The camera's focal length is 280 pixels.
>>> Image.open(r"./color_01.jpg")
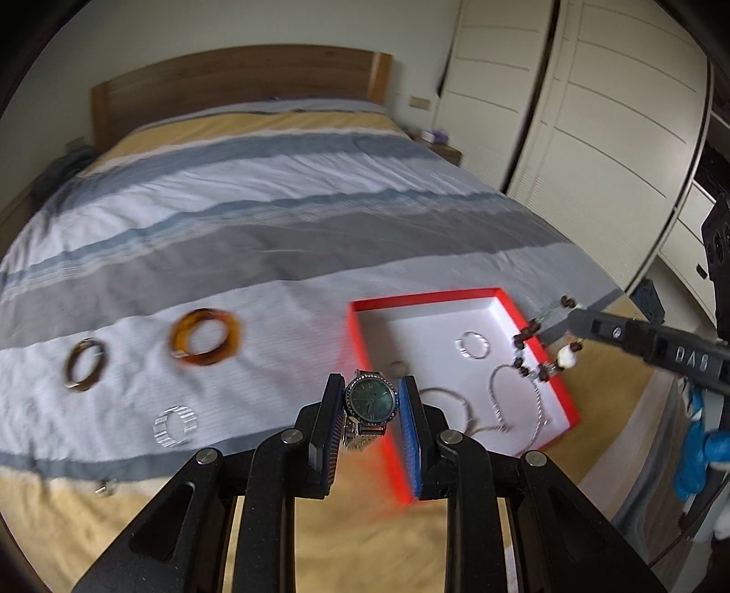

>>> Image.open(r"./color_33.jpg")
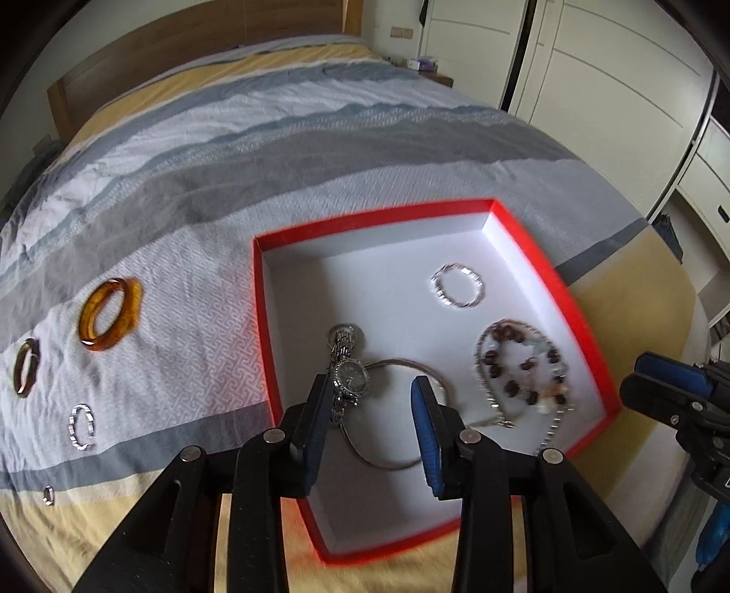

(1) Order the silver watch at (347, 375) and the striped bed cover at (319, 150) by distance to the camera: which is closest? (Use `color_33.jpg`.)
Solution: the silver watch
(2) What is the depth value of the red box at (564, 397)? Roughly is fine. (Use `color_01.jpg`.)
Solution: It's about 0.25 meters away.
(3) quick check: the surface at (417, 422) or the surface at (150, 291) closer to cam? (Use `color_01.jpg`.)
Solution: the surface at (417, 422)
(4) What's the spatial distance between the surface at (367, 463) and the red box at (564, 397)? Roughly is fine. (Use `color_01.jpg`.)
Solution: 0.22 meters
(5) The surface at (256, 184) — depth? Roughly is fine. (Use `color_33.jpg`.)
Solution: It's roughly 0.26 meters from the lens.
